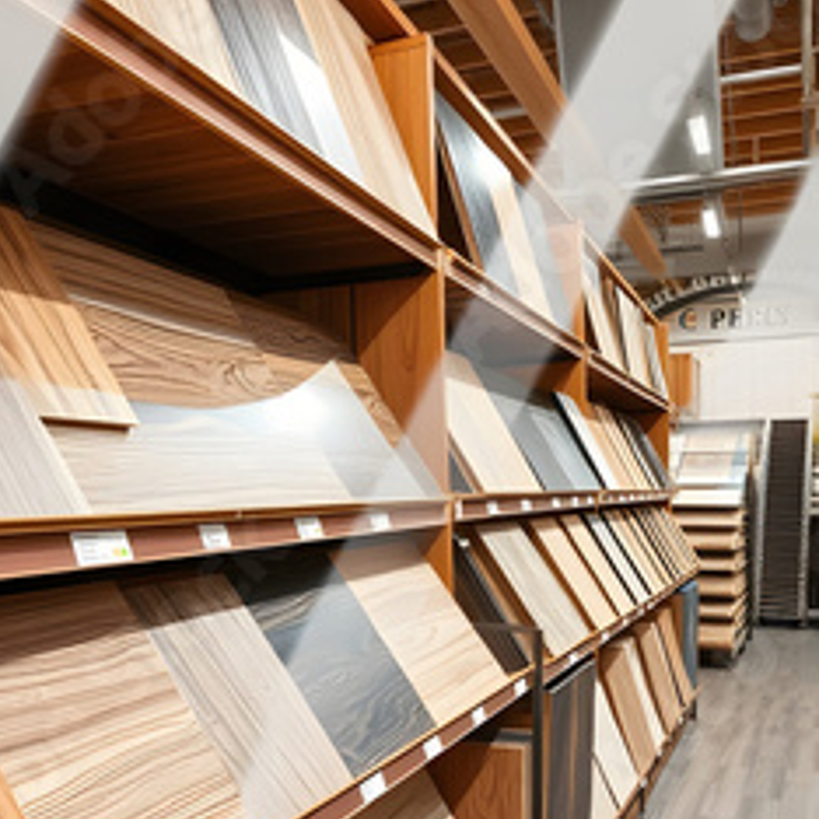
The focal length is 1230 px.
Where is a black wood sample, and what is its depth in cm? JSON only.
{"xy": [334, 656], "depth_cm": 196.2}
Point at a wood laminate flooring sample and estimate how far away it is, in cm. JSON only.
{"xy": [92, 747], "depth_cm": 145.4}
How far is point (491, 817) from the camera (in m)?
2.467
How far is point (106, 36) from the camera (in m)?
1.465
